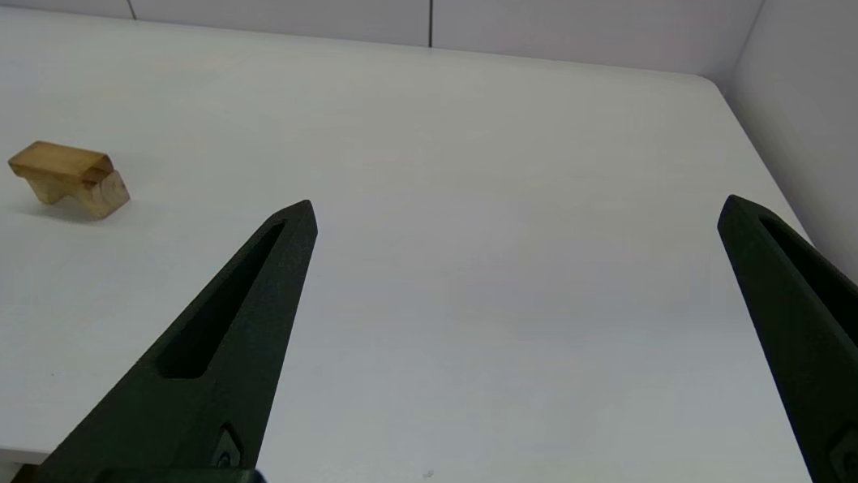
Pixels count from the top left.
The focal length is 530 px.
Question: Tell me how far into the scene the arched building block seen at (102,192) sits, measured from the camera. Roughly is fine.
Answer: Somewhere near 38 centimeters.

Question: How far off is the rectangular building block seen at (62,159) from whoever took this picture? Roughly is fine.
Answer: Around 38 centimeters.

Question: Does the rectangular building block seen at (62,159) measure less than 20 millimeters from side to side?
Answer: No

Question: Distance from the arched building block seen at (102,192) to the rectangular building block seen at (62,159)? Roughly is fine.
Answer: Around 4 centimeters.

